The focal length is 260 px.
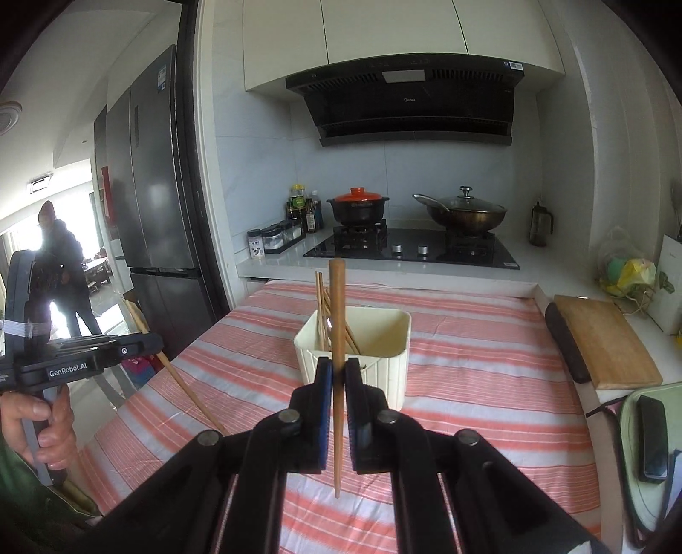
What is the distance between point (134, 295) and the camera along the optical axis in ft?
5.180

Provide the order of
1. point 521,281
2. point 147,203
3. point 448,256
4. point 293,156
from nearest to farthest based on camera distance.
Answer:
point 521,281
point 448,256
point 147,203
point 293,156

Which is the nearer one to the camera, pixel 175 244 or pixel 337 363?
pixel 337 363

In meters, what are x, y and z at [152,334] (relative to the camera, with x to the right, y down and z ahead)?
(-0.163, 0.035, 0.189)

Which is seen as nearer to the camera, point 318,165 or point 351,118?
point 351,118

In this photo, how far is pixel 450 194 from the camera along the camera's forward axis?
108.6 centimetres

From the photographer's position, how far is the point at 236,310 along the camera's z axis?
0.738 m

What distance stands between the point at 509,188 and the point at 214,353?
1.326m

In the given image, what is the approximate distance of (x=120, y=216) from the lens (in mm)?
1113

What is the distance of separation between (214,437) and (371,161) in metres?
1.307

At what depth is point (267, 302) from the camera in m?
0.766

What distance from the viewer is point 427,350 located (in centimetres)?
50.2

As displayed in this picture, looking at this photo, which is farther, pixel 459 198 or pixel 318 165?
pixel 318 165

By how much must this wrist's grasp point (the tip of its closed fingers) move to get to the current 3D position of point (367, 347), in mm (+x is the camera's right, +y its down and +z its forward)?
(54, 58, 334)

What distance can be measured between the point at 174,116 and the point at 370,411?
1.143m

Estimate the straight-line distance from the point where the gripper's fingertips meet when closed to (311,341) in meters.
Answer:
0.303

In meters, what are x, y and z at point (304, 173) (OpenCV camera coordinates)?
(-0.173, -0.648, 1.289)

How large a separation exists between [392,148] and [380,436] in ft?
4.209

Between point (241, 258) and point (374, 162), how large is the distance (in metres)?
0.771

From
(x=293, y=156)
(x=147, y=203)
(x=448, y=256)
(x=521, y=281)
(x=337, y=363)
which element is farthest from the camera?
(x=293, y=156)

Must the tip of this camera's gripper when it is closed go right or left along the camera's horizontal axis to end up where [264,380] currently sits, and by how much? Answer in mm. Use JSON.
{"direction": "left", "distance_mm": 138}

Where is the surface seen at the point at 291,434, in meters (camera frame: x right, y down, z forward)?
(-0.014, 0.044, 0.074)

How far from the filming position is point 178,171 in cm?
79.3

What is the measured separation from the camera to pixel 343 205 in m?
0.960

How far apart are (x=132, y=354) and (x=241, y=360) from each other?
37.3 centimetres

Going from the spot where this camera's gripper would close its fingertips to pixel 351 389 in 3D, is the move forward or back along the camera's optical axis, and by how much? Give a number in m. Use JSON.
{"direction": "back", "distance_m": 0.030}

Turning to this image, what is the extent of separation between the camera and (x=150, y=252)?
3.590 ft
